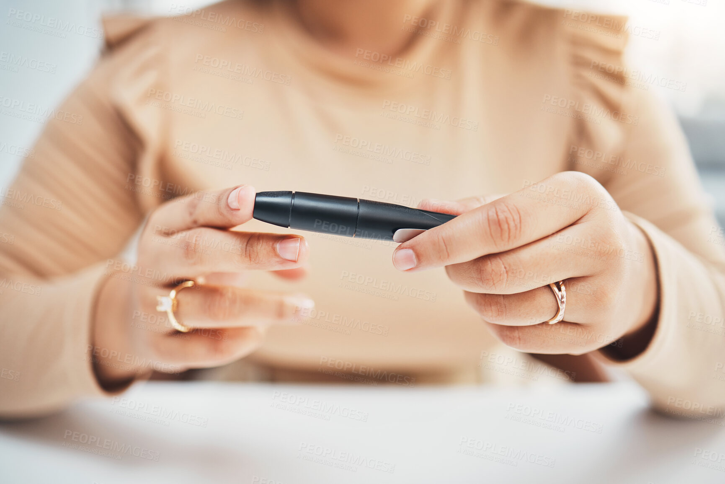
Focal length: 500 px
How much further from the lens than the black pen-shaped device located at (345,216) is the spot at (6,64)? 12.5 cm
does the gold ring located at (173,305) sit closer to the lens than the spot at (302,148) does yep
For this image, determine the depth of the spot at (180,55). 31.9 cm
Using depth, how far is the black pen-shaped device located at (345,216) from the gold ring located at (173,305)? 9.7 cm
What depth does the camera see the spot at (82,69) at? 32.3 cm
